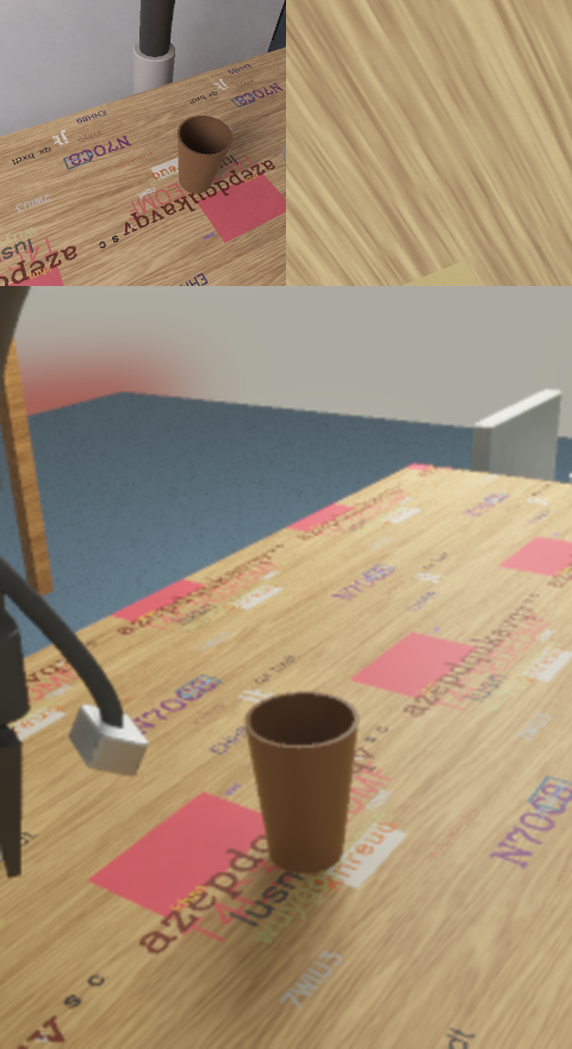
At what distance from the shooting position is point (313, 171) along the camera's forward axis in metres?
0.103

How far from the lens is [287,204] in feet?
0.347

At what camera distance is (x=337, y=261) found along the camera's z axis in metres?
0.112

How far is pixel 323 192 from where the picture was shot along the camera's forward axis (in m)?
0.105

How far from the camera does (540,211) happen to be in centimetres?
10.8

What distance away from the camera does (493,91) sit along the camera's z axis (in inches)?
3.81
